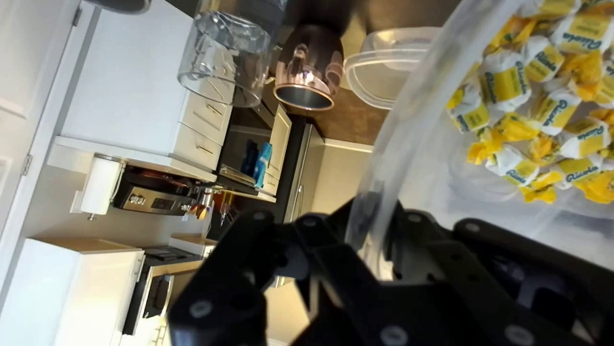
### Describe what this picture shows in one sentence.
A tilted view of a kitchen with white cabinets, where a black gripper is near a clear container of yellow-and-white wrapped candies, with a glass and a shiny copper-colored cup on a brown surface.

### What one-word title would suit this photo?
Kitchen

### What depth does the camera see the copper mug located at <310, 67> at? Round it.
Somewhere near 44 centimetres.

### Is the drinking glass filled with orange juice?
No, there is no orange juice in the glass.

